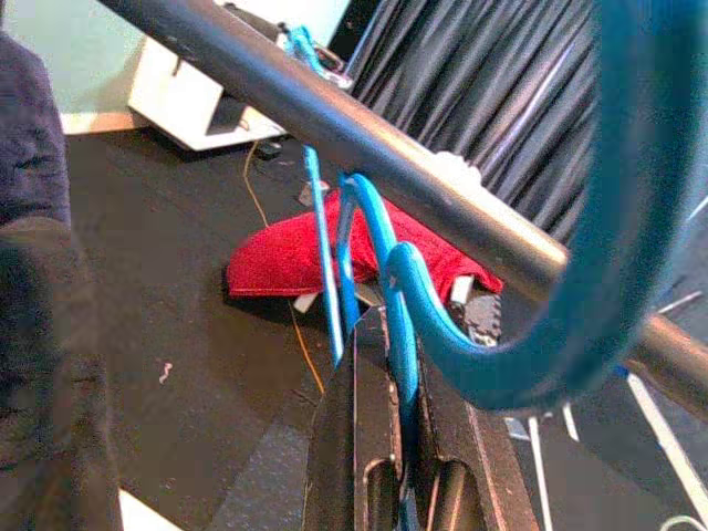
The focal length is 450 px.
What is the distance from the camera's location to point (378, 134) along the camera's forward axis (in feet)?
0.350

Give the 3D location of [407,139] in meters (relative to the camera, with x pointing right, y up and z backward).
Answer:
(0.013, 0.029, -0.109)

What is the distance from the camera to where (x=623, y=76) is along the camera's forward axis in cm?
5.1

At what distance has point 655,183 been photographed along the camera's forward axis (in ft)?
0.169

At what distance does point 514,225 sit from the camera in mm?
107

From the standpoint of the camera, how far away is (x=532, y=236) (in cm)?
10.7

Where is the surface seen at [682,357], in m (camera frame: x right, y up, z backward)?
(0.077, -0.023, -0.105)

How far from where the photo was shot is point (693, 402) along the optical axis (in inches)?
4.20

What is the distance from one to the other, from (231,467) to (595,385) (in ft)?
3.391

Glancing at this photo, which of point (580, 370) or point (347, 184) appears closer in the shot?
point (580, 370)

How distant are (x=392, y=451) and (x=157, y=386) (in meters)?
1.067

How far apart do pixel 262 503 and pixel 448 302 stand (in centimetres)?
62.0

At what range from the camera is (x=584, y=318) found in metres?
0.053

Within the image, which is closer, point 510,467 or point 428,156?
point 510,467

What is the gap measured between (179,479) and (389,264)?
96.8cm

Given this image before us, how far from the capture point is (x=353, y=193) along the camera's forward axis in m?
0.111

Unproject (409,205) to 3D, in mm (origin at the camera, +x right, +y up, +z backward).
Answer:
(14, 13, -108)

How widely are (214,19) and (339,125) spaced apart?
4.0 centimetres

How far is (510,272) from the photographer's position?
0.108m

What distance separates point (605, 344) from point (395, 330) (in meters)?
0.034

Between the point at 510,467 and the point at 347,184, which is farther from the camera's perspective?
the point at 347,184
